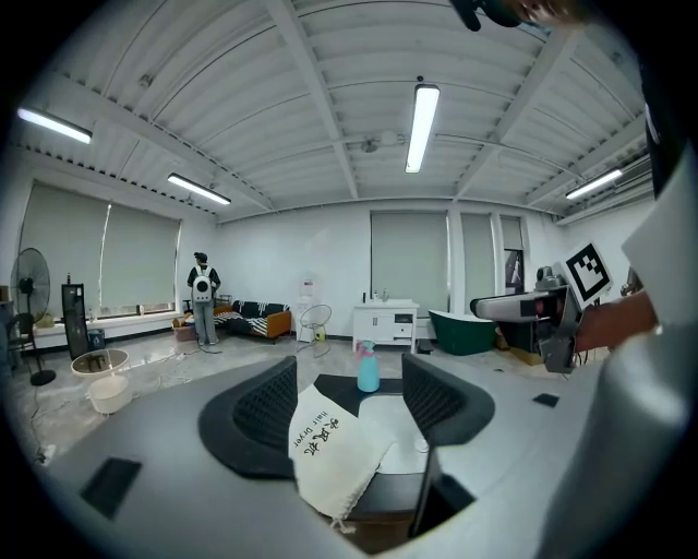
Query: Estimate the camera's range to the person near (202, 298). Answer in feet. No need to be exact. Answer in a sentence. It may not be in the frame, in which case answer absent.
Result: The person near (202, 298) is at a depth of 7 ft.
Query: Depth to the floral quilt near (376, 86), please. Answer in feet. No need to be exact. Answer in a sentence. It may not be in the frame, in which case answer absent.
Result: absent
